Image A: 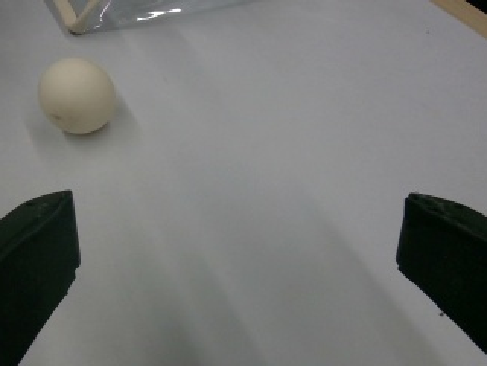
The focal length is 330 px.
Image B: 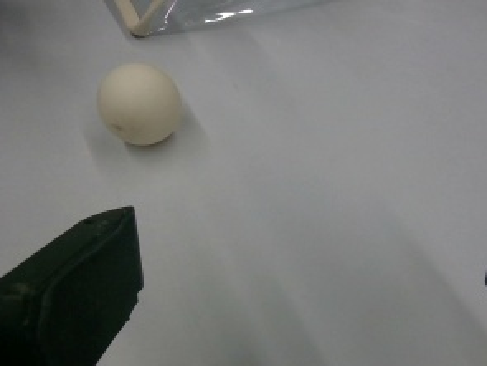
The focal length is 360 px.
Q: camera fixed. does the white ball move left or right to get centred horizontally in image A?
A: right
